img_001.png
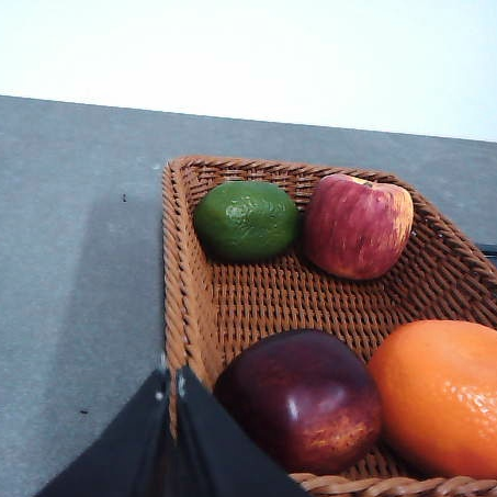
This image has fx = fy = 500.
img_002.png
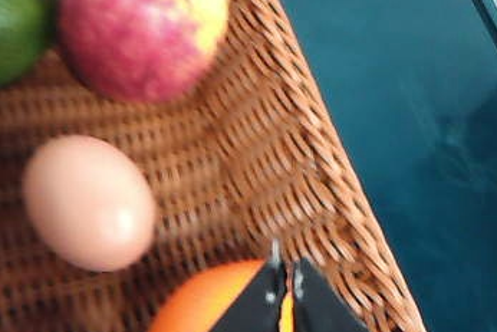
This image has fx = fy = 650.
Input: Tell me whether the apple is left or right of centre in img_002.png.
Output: left
